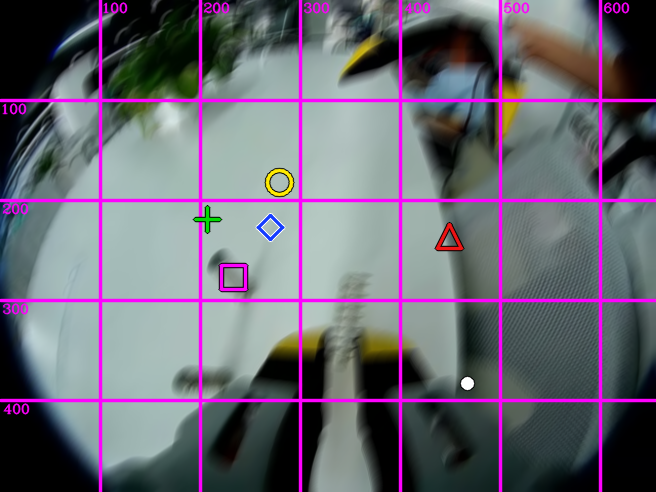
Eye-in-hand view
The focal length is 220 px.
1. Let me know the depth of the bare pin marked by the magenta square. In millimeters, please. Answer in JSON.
{"value_mm": 148}
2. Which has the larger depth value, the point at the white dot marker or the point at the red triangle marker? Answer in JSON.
{"value": "point at the red triangle marker"}
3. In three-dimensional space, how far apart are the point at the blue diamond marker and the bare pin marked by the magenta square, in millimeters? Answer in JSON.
{"value_mm": 82}
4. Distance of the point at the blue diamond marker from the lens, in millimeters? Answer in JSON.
{"value_mm": 218}
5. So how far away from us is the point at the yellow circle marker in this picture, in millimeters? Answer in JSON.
{"value_mm": 254}
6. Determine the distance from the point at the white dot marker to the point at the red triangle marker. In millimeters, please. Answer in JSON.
{"value_mm": 165}
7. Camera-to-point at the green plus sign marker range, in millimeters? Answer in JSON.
{"value_mm": 221}
